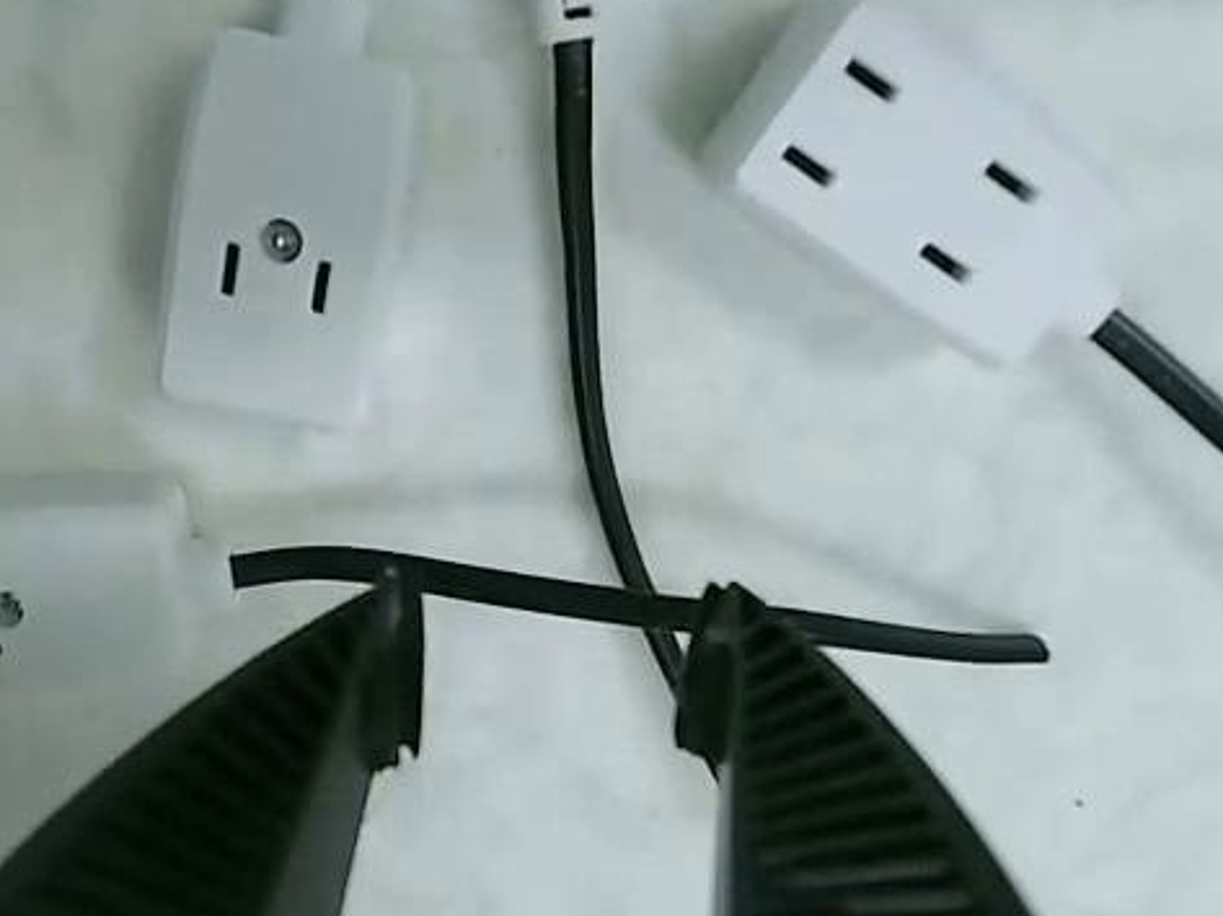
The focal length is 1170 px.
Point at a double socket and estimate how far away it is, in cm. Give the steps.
Position in the image: (929, 169)
Opposite edges: (760, 64), (1108, 315)
Size in pixels = sqrt((1108 - 760)**2 + (315 - 64)**2) = 429 px
Physical size ~ 5.7 cm
Distance from the camera = focal length * physical size / size in pixels = 1170 * 5.7 / 429 = 15.5 cm
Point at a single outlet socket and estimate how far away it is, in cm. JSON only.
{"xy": [283, 221], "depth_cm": 15.2}
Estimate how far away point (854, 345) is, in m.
0.173
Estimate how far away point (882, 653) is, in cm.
18.5
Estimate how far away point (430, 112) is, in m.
0.166
